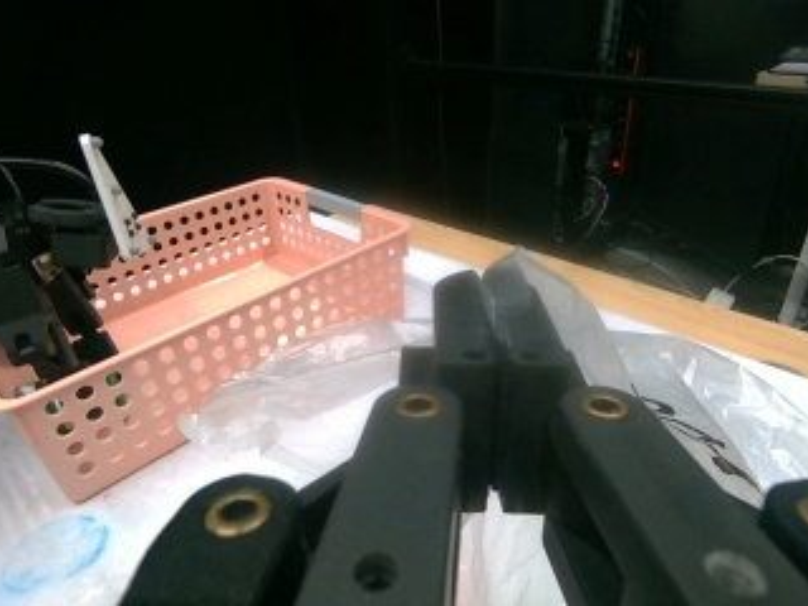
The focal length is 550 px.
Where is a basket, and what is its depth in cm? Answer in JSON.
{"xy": [248, 279], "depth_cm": 54.1}
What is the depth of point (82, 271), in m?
0.363
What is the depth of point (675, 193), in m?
1.896
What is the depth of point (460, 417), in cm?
7.2
